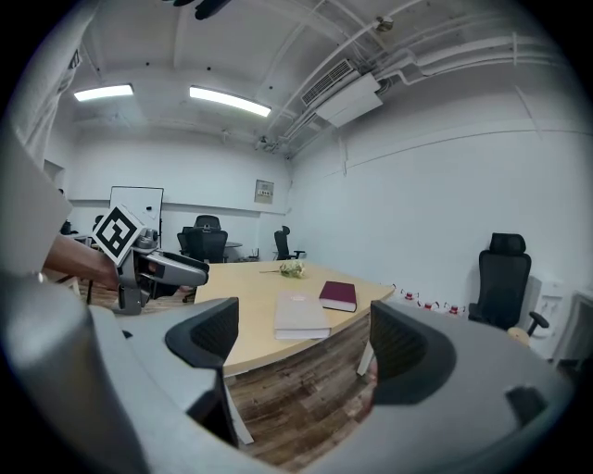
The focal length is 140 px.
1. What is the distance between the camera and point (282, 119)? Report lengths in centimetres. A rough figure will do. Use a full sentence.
Point (282, 119) has a depth from the camera of 234 centimetres.
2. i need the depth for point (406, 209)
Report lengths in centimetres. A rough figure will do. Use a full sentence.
Relative to the camera, point (406, 209) sits at a depth of 133 centimetres.
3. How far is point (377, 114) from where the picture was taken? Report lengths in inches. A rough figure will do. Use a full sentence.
The distance from the camera to point (377, 114) is 61 inches.
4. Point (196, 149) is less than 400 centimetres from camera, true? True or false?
true
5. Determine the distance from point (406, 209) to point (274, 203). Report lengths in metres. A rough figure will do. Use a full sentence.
The vector from point (406, 209) to point (274, 203) has a length of 2.75 metres.
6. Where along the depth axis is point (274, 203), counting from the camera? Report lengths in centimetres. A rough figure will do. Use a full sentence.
Point (274, 203) lies at roughly 334 centimetres from the camera.
